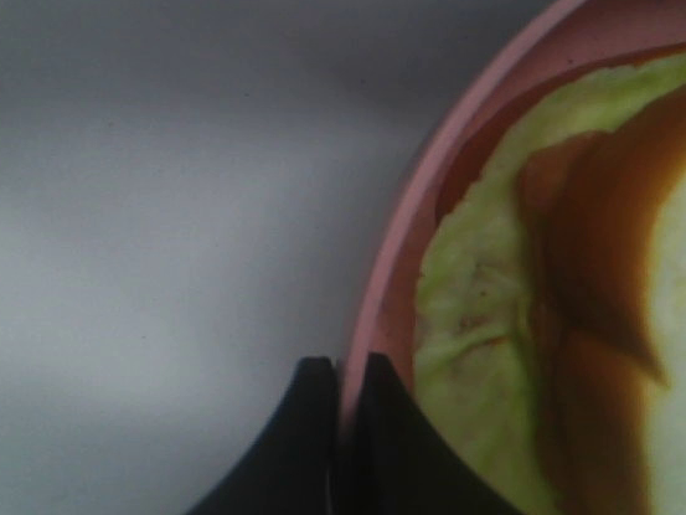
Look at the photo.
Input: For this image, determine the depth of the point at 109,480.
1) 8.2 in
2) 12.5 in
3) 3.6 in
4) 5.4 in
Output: 1
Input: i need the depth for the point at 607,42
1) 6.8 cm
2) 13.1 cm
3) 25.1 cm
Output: 2
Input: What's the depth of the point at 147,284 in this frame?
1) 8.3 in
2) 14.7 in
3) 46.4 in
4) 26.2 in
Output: 1
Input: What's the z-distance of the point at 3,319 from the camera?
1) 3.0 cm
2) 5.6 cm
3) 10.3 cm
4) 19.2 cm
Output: 4
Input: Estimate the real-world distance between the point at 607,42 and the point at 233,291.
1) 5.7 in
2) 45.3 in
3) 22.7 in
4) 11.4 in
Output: 1
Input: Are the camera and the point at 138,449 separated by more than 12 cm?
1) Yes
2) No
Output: 1
